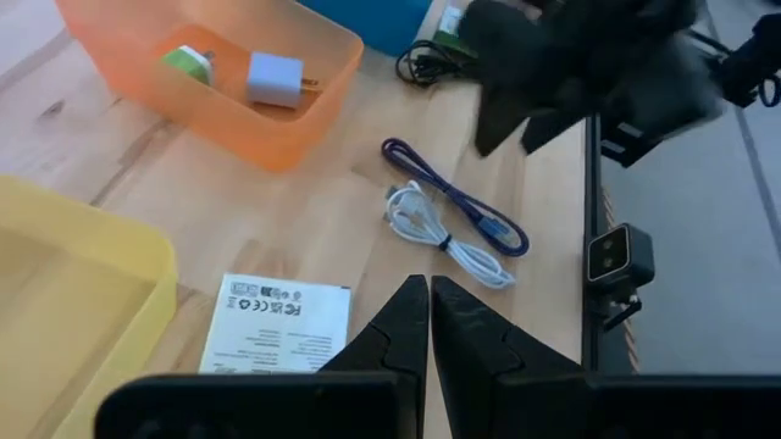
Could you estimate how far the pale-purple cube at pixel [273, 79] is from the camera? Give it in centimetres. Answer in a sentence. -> In this image, the depth of the pale-purple cube at pixel [273, 79] is roughly 32.6 centimetres.
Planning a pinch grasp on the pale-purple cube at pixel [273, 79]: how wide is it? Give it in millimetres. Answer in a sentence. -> The width across the pale-purple cube at pixel [273, 79] works out to 42 millimetres.
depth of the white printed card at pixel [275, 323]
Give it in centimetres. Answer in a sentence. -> The estimated depth of the white printed card at pixel [275, 323] from the camera is 24.7 centimetres.
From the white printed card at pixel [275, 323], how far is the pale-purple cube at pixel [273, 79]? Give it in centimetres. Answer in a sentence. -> Measured point to point, the white printed card at pixel [275, 323] and the pale-purple cube at pixel [273, 79] are 20.0 centimetres apart.
